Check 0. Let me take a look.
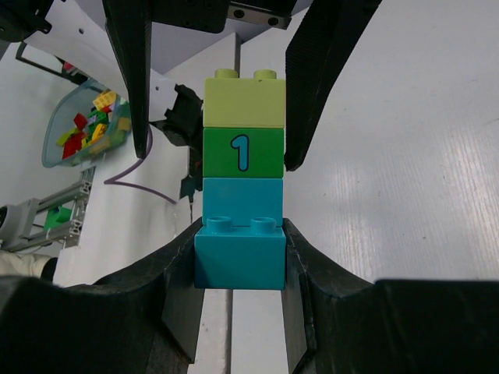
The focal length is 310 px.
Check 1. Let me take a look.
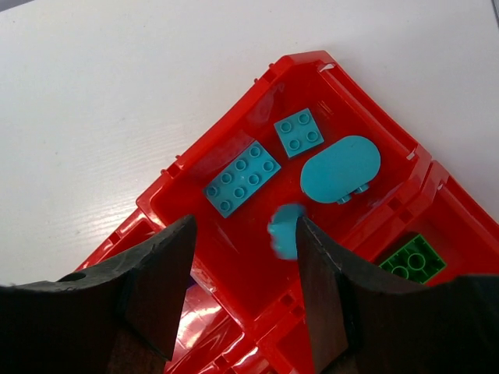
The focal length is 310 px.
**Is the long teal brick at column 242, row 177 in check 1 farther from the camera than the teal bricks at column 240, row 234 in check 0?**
Yep

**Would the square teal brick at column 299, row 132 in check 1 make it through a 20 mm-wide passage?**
Nope

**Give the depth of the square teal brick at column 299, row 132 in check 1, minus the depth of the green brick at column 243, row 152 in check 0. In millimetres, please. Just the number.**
129

